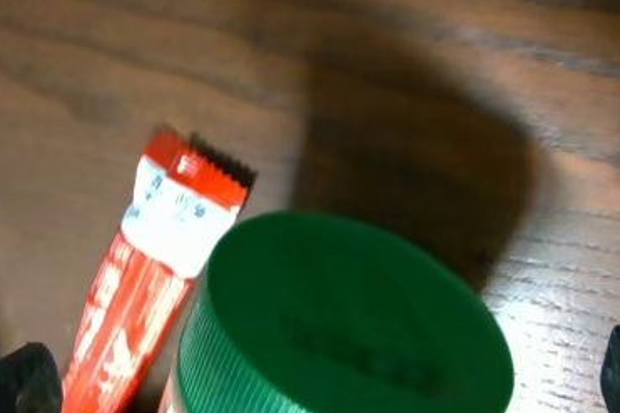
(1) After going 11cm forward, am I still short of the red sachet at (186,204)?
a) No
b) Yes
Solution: a
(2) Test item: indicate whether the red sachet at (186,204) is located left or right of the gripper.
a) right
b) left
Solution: b
